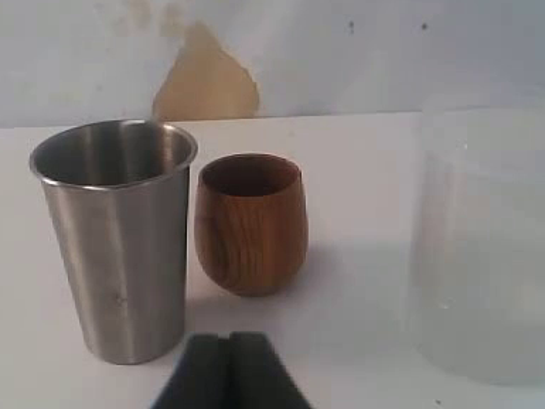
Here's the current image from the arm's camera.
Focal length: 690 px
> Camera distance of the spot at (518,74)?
0.771 m
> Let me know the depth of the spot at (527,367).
0.396 m
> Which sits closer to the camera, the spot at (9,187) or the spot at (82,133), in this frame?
the spot at (82,133)
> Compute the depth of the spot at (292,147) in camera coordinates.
0.685 m
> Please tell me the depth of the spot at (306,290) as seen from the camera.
0.475 m
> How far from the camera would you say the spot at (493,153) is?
0.342 m
